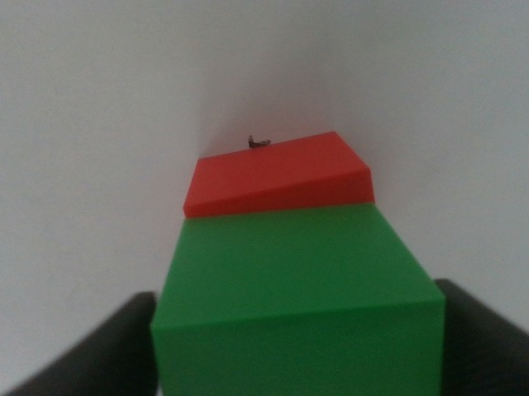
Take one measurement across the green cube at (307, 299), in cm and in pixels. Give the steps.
Actual size: about 5.3 cm
Edge pixels: (160, 299), (443, 299)
Size in pixels = 443 - 160 = 283 px
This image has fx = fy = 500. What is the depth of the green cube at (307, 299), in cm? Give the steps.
Distance = focal length * actual size / size in pixels = 500 * 5.3 / 283 = 9.4 cm
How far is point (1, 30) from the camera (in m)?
0.15
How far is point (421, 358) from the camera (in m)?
0.09
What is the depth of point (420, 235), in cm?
18.2
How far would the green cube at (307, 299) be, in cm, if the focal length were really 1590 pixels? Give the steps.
Distance = focal length * actual size / size in pixels = 1590 * 5.3 / 283 = 29.8 cm
